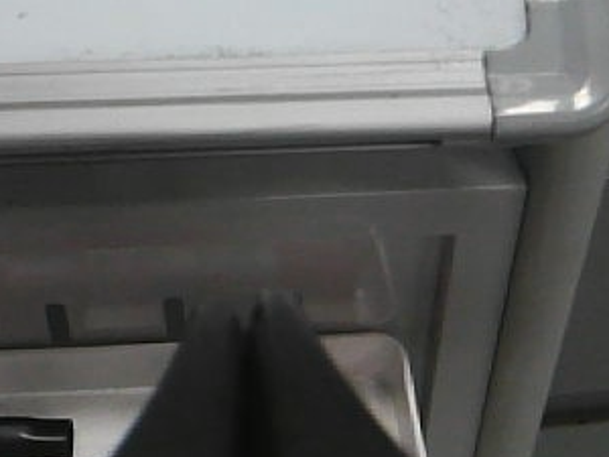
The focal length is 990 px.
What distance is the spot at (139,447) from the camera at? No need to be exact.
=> 84 millimetres.
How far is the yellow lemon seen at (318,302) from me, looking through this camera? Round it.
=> Yellow lemon not visible.
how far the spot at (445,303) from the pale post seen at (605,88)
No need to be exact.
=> 125 millimetres.
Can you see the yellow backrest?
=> No.
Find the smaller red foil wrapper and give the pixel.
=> Not visible.
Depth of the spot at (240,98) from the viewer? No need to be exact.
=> 224 millimetres.
